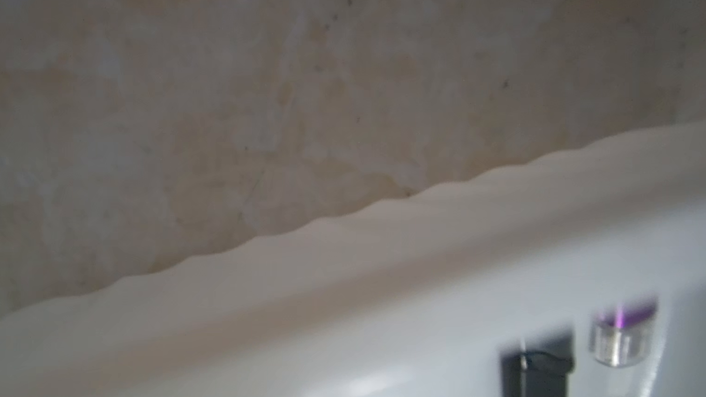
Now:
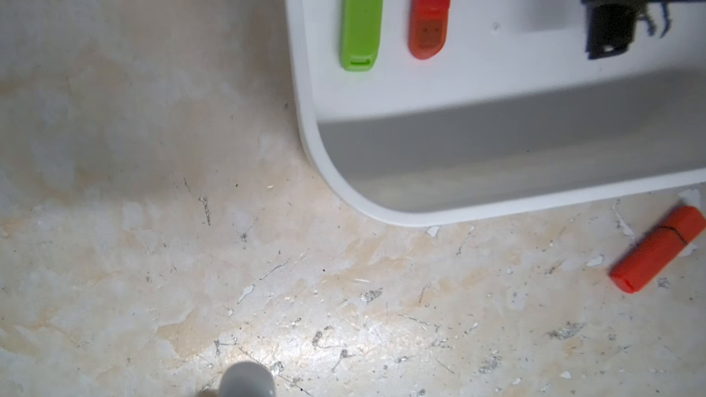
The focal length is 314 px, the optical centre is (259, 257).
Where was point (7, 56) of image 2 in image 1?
out of view
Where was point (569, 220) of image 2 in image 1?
out of view
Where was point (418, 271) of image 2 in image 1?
out of view
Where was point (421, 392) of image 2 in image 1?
out of view
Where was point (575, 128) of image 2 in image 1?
out of view
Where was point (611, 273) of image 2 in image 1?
out of view
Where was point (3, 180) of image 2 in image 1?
out of view
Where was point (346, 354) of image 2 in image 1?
out of view
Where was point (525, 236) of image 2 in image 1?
out of view
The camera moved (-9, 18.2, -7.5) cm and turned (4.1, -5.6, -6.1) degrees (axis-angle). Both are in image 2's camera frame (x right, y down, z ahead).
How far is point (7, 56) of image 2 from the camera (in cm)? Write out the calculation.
In image 1: out of view, so can't triangulate
Depth ≈ 17.2 cm
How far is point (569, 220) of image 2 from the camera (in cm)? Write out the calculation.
In image 1: out of view, so can't triangulate
Depth ≈ 19.6 cm
